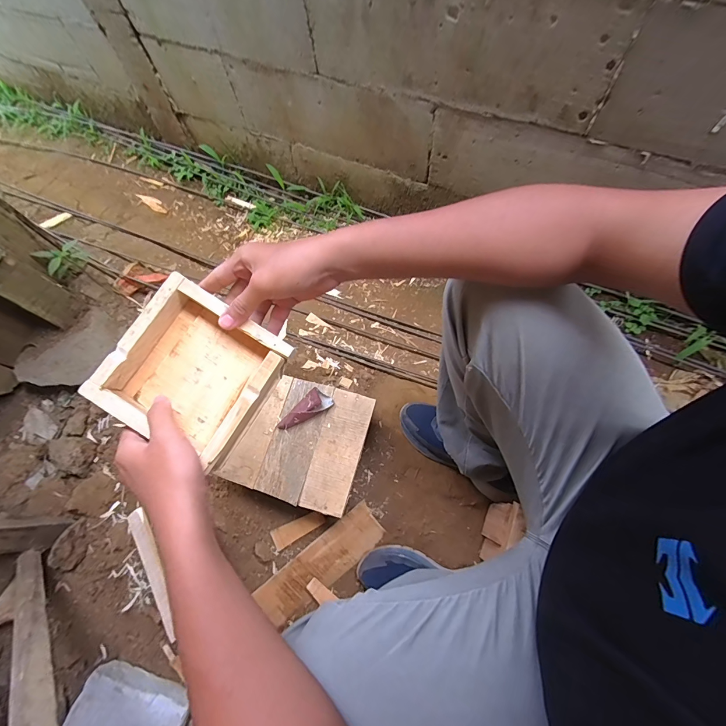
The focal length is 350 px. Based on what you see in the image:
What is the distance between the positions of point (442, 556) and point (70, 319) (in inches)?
44.46

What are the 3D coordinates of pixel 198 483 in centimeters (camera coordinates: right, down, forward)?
(-14.4, 10.6, 30.7)

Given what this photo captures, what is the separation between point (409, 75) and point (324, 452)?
2.575ft

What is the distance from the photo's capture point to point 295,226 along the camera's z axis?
117.4 centimetres

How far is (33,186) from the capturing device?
131.6 cm

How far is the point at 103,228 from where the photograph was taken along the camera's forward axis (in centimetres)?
117.6

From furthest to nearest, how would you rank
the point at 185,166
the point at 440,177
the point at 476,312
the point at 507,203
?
the point at 185,166 > the point at 440,177 > the point at 476,312 > the point at 507,203

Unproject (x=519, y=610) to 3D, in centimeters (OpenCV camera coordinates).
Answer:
(17.5, 27.6, 39.0)

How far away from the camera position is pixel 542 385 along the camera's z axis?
38.0 centimetres

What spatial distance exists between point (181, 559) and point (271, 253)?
27.3 cm

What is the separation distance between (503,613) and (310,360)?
62.9 cm

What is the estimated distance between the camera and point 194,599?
0.26m

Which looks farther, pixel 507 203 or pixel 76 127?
pixel 76 127

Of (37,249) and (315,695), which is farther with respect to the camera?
(37,249)

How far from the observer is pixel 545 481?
43.4 cm

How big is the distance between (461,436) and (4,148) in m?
2.05

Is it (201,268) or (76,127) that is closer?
(201,268)

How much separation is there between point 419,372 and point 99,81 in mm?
1491

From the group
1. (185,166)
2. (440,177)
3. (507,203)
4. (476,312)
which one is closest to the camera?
(507,203)

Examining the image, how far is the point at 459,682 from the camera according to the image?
0.32 metres

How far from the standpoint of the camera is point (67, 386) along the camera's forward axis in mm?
924

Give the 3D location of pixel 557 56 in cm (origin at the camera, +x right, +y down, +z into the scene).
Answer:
(31.8, -50.0, 57.0)

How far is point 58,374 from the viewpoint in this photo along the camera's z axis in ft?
2.96
